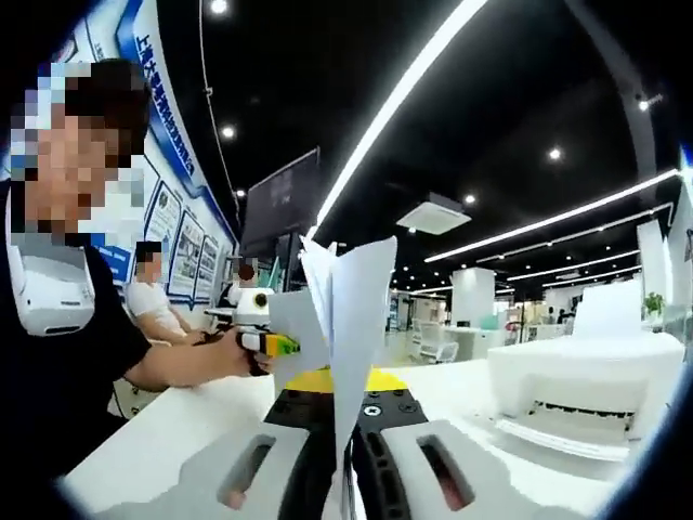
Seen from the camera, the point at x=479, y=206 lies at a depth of 339 centimeters.
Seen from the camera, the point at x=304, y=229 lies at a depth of 90 centimeters.
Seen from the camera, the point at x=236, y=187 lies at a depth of 388 centimeters.
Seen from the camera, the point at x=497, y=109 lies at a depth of 157 centimeters.
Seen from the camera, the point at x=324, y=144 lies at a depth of 272 centimeters.
